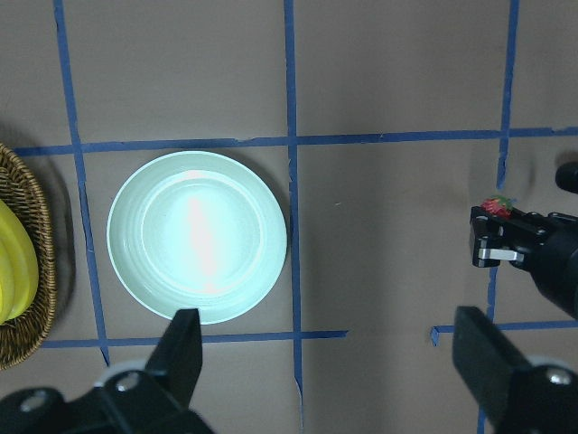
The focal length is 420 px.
1. The distance from the gripper fingertips to the red strawberry at (498, 205) is what (cm)? No need to be exact.
33
